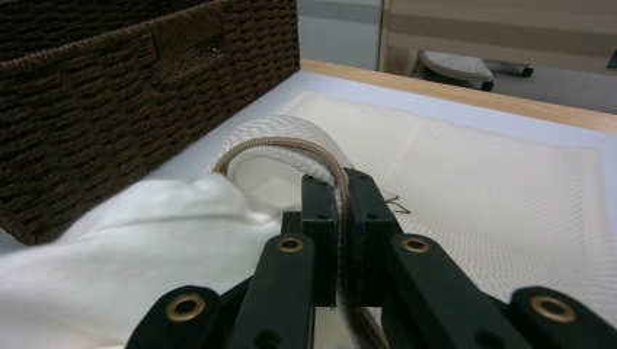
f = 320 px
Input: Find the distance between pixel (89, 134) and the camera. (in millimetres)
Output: 236 mm
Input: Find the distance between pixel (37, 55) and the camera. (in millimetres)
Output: 198 mm
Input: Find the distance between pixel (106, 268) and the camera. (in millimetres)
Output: 155 mm
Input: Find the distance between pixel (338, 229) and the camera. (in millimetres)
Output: 81 mm
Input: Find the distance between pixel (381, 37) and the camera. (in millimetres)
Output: 1381 mm
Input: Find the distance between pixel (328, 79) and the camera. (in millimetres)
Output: 424 mm
